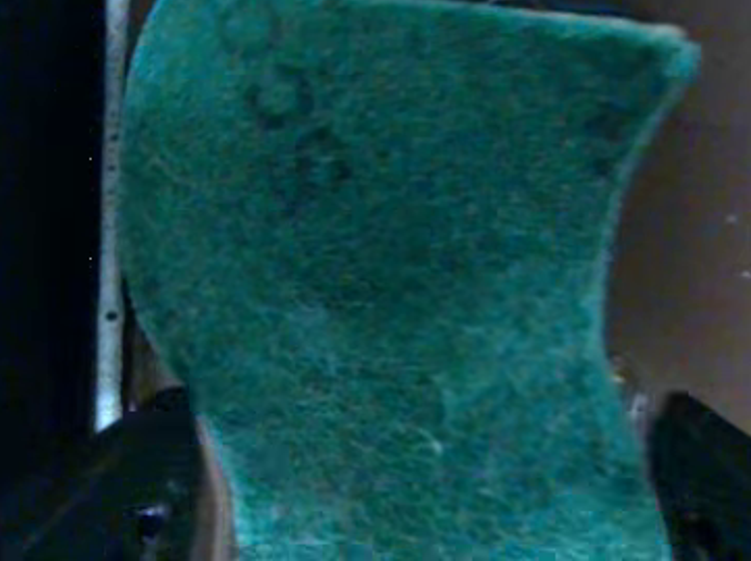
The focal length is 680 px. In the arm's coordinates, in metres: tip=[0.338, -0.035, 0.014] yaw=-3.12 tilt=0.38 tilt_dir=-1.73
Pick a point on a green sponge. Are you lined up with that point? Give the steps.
Green sponge: at (379, 271)
Spot straight below the gripper: (420, 427)
Offset right in the picture: about -0.005 m
Offset up in the picture: about 0.024 m
Picture right, in the arm's axes = (cos(yaw), sin(yaw)) = (cos(-3.12), sin(-3.12)) = (-1.000, -0.022)
Picture up, in the arm's axes = (-sin(yaw), cos(yaw)) = (0.022, -1.000)
Move = offset right * picture right + offset up * picture up = -0.005 * (-1.000, -0.022) + 0.024 * (0.022, -1.000) = (0.006, -0.024) m
New position = tip + move = (0.338, -0.035) + (0.006, -0.024) = (0.344, -0.059) m
Distance to move = sqrt(0.006^2 + (-0.024)^2) = 0.025 m
Lined up (within 0.02 m)? 0.025 >= 0.02, so no
